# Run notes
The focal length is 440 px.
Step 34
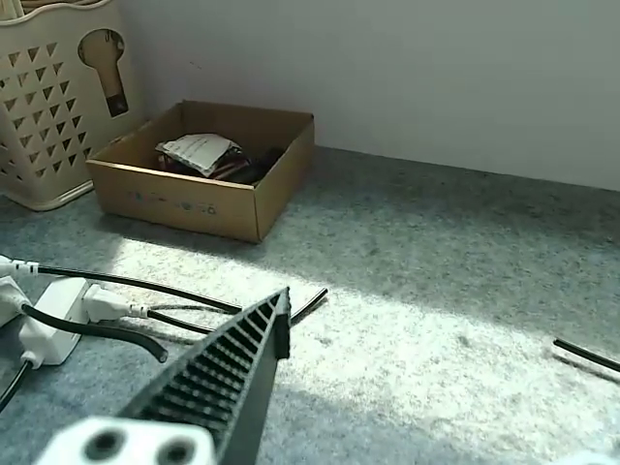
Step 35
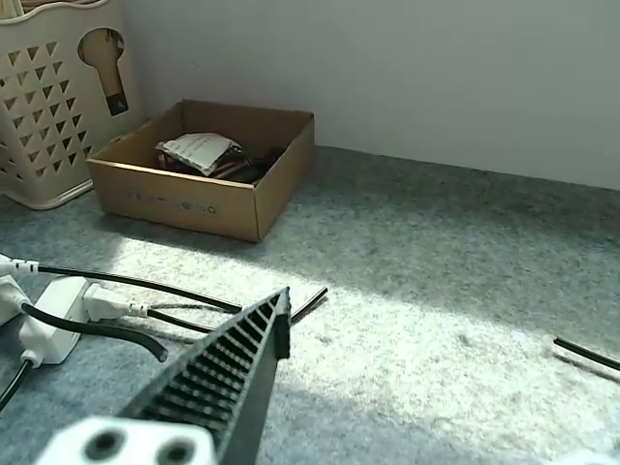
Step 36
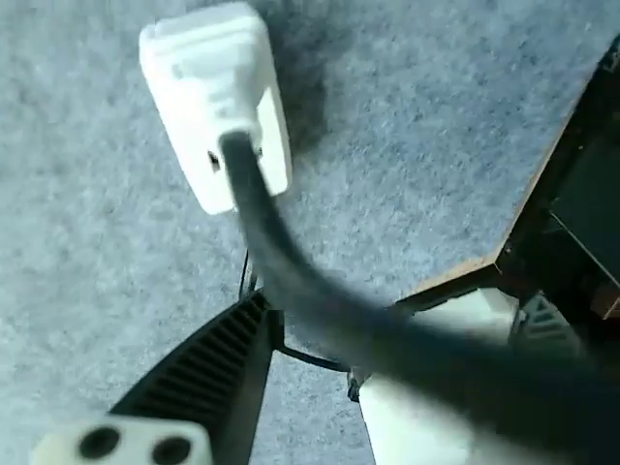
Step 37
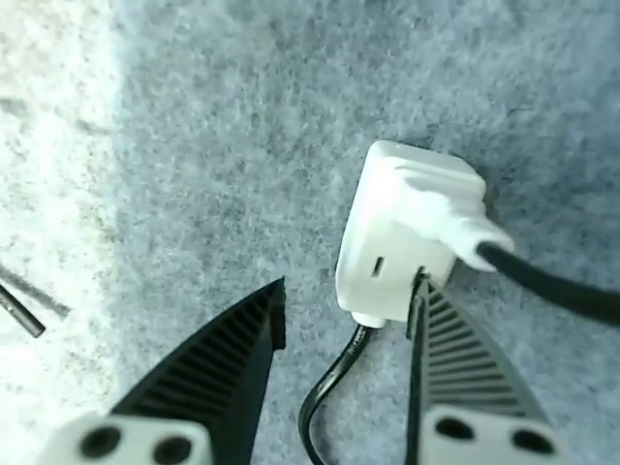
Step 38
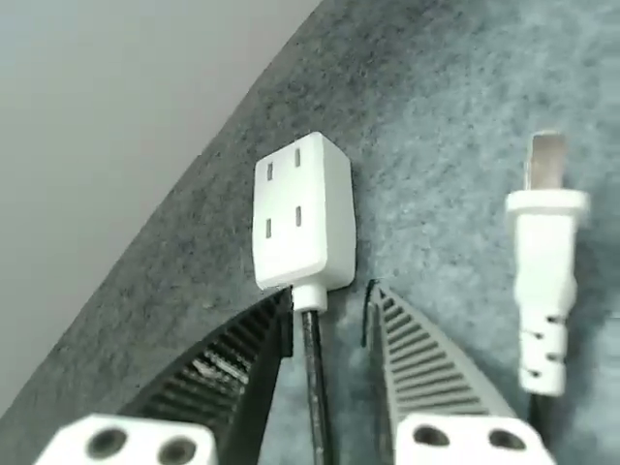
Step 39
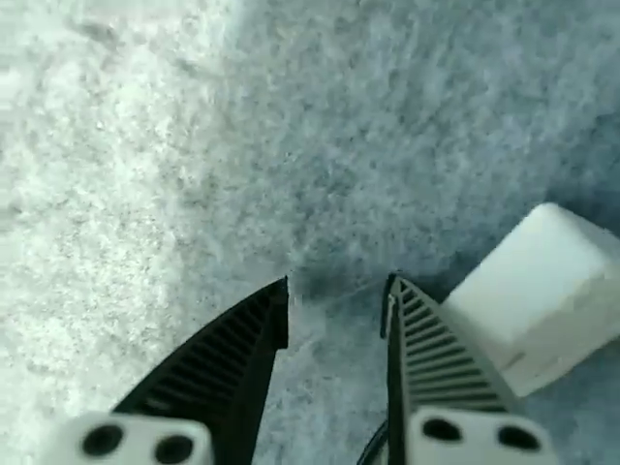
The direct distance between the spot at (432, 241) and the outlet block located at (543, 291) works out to 0.030 m.
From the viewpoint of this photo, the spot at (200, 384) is 0.090 m away.
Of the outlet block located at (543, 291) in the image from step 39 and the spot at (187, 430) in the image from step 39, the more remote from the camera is the outlet block located at (543, 291) in the image from step 39.
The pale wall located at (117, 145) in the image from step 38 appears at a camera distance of 0.207 m.
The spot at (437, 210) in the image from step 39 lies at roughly 0.114 m from the camera.
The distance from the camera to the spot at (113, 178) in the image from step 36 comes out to 0.139 m.
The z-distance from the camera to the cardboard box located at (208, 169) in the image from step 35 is 0.397 m.
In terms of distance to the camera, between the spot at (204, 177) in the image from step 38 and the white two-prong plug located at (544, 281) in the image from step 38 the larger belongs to the spot at (204, 177) in the image from step 38.
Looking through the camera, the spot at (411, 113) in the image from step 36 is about 0.138 m away.
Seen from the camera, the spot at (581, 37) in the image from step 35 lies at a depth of 0.351 m.
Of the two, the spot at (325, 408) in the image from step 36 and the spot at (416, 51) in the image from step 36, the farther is the spot at (325, 408) in the image from step 36.
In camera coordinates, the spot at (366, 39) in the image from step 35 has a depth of 0.410 m.
